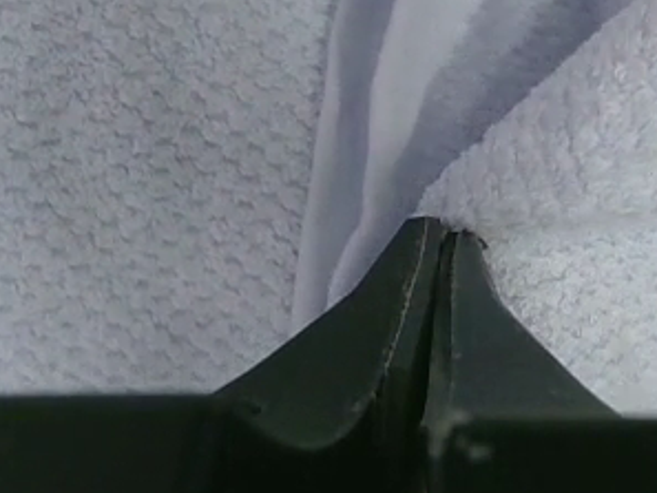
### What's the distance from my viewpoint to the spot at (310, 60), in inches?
Close to 6.2 inches.

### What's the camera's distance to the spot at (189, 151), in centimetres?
15.9 centimetres.

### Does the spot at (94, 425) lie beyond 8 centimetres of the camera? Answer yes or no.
No.

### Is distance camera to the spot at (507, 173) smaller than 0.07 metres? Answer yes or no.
No.

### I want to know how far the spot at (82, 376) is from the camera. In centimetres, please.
The camera is 17.1 centimetres from the spot at (82, 376).

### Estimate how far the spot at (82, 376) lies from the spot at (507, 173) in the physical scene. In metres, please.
It's about 0.088 metres.

